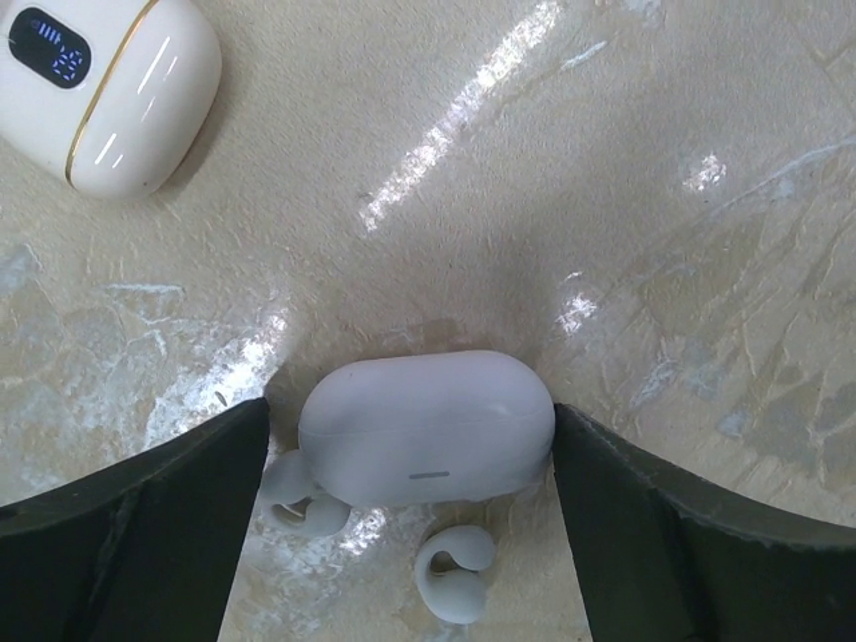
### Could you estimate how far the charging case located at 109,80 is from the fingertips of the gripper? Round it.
11 centimetres.

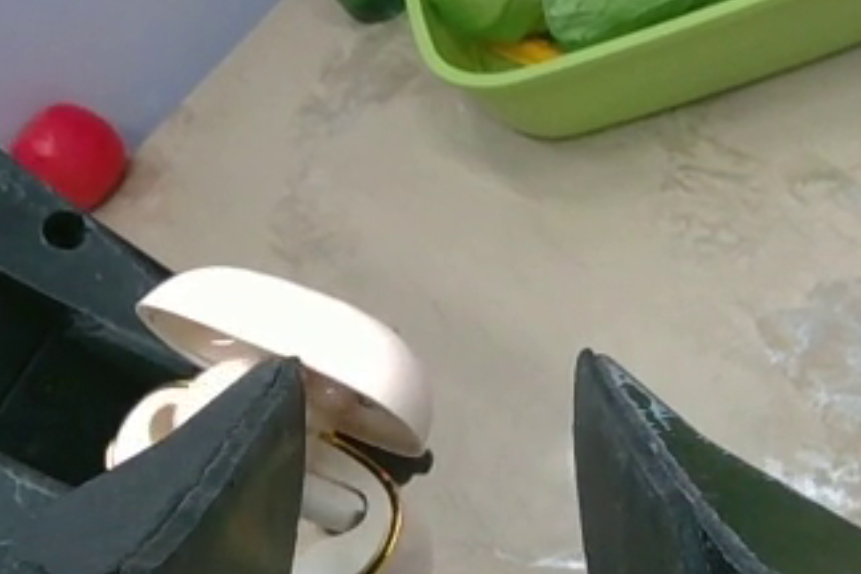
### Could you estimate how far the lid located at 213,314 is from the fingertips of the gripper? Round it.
3 centimetres.

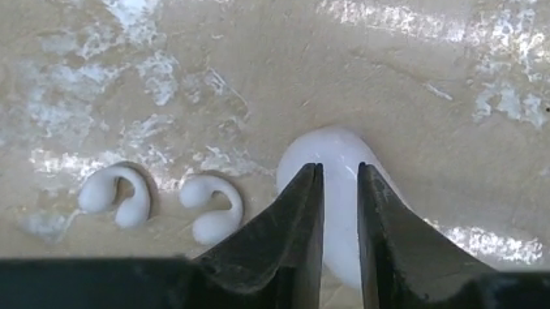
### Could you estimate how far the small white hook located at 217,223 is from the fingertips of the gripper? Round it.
8 centimetres.

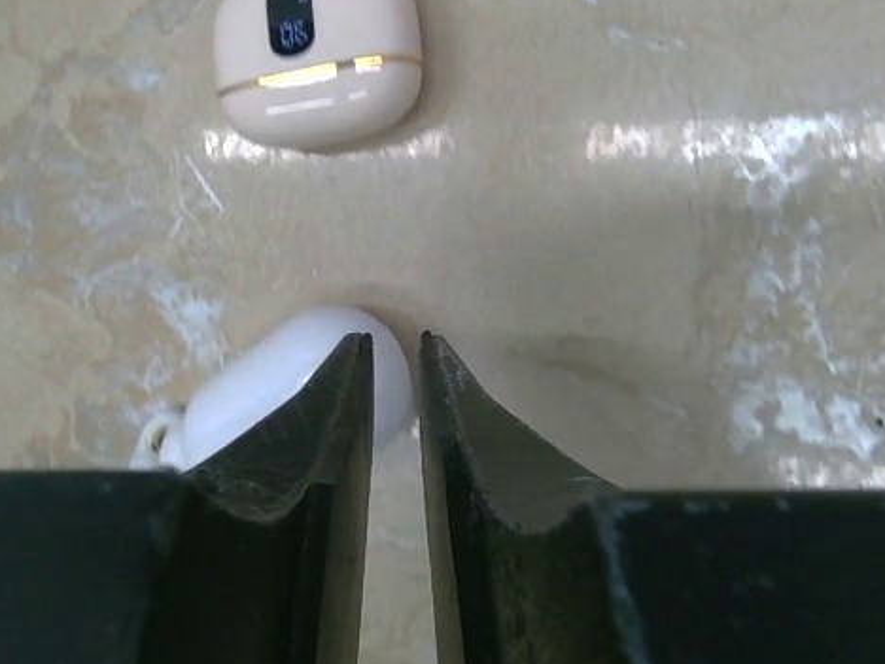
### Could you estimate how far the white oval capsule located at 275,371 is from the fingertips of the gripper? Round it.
5 centimetres.

